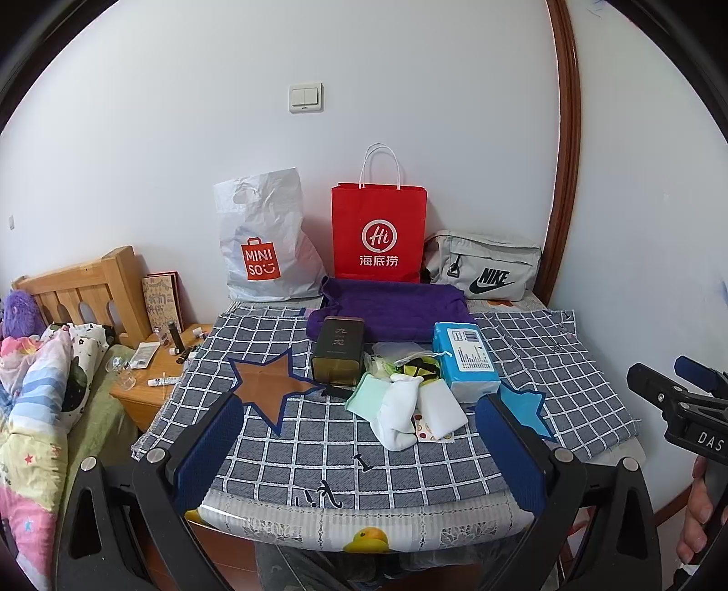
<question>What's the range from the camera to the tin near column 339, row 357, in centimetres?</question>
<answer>About 43.8 centimetres</answer>
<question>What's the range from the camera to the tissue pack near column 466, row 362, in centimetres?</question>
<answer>About 43.4 centimetres</answer>
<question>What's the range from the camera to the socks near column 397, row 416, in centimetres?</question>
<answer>About 35.9 centimetres</answer>
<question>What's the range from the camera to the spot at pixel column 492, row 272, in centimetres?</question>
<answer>About 68.8 centimetres</answer>
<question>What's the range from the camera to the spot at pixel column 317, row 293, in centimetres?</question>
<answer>About 70.4 centimetres</answer>
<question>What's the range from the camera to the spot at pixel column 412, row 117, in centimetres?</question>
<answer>About 60.1 centimetres</answer>
